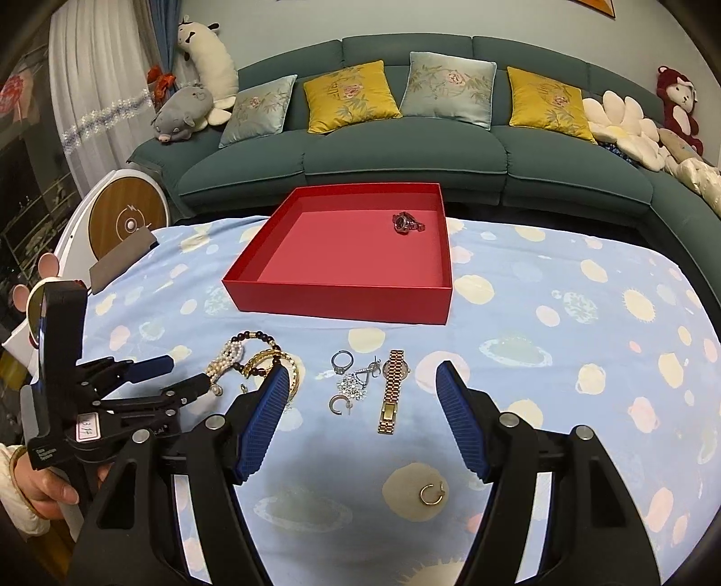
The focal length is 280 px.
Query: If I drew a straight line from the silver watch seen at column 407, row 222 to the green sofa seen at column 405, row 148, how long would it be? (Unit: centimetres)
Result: 57.7 centimetres
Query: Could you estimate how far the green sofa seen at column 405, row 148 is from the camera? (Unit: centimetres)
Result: 81.2 centimetres
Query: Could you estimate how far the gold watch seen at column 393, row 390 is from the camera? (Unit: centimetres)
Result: 22.0 centimetres
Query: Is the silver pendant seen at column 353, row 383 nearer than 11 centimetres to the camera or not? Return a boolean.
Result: false
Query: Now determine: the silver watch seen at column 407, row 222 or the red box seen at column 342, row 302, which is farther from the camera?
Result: the silver watch
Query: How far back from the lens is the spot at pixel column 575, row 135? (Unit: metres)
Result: 0.774 metres
